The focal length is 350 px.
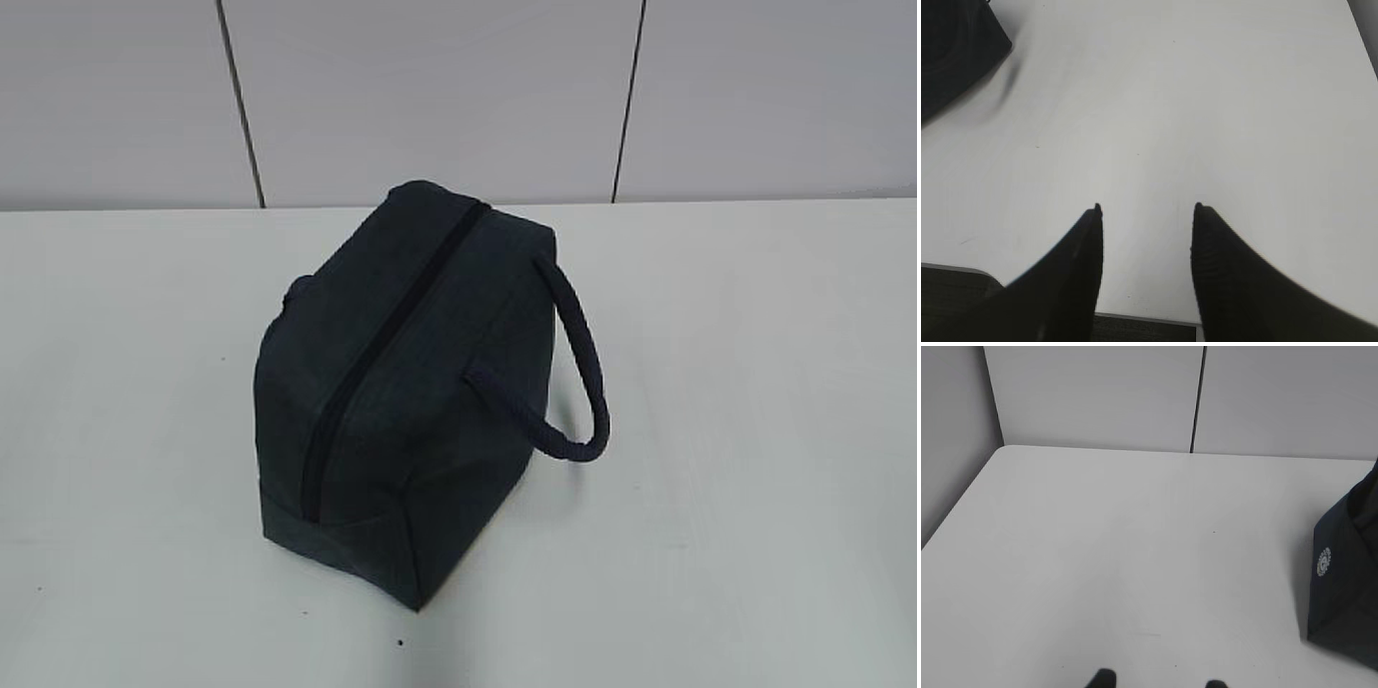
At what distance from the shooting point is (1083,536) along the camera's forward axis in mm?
456

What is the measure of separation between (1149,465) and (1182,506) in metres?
0.104

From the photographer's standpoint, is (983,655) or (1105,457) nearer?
(983,655)

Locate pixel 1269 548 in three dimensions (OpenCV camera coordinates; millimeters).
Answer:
(153, 51, 455)

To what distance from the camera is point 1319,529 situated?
44.9 cm

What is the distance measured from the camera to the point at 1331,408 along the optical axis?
588mm

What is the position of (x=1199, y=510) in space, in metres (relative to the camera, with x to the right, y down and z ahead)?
(0.070, 0.002, 0.499)

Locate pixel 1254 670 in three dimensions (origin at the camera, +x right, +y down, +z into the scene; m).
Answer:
(0.101, 0.158, 0.345)

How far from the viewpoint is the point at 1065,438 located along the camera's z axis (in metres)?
0.633

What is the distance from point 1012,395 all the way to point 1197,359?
310mm

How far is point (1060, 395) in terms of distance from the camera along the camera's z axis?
0.584 metres

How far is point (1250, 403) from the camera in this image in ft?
1.912

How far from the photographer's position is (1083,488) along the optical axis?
52.1 cm

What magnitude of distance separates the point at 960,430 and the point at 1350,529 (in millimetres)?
541

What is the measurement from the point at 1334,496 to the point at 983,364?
0.595 metres

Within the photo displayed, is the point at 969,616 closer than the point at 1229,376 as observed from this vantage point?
Yes

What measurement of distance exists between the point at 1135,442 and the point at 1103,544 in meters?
0.252

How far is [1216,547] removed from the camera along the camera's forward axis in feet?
1.483

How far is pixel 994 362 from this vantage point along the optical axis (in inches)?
21.83

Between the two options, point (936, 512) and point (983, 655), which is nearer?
point (983, 655)

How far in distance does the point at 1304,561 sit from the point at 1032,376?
488 millimetres
